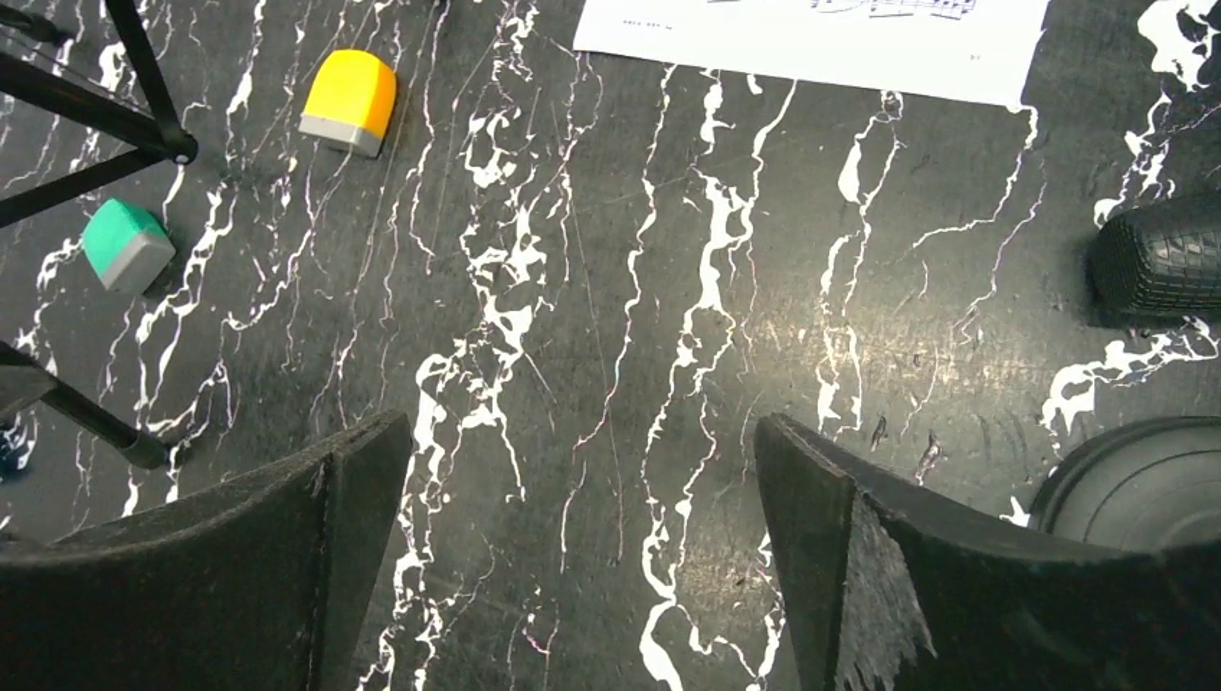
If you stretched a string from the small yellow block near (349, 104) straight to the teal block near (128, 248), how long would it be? roughly 0.172 m
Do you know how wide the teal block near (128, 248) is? 0.053 m, roughly.
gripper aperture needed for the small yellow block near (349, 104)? The small yellow block near (349, 104): about 0.044 m.
